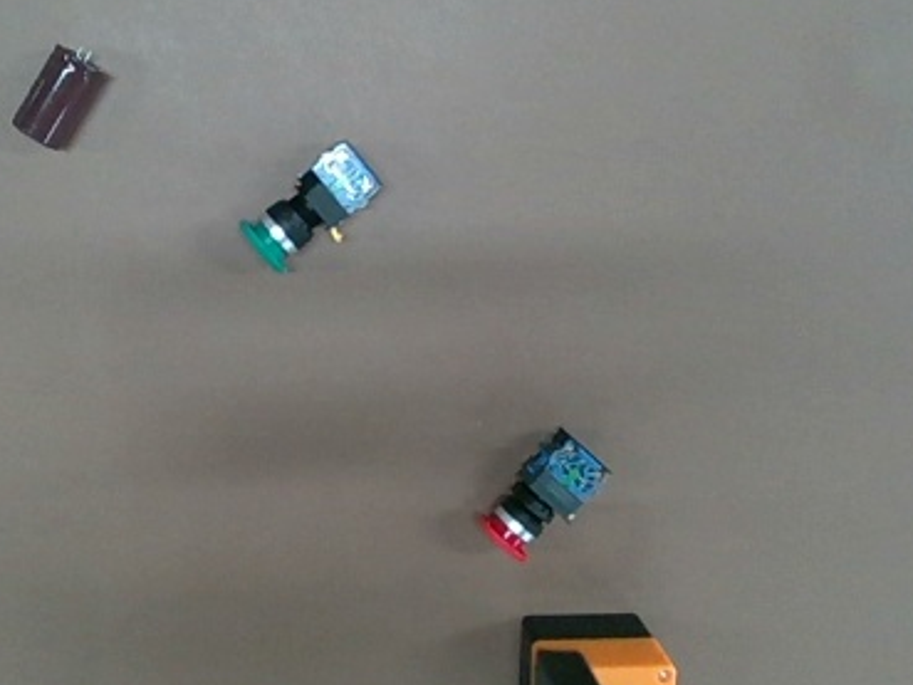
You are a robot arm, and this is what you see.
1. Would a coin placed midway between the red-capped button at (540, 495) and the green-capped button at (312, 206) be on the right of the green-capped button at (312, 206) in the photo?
yes
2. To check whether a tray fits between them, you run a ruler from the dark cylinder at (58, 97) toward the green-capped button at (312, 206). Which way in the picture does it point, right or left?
right
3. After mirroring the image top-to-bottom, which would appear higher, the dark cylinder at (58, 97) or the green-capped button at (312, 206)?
the green-capped button
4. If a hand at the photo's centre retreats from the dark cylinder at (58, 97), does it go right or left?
right
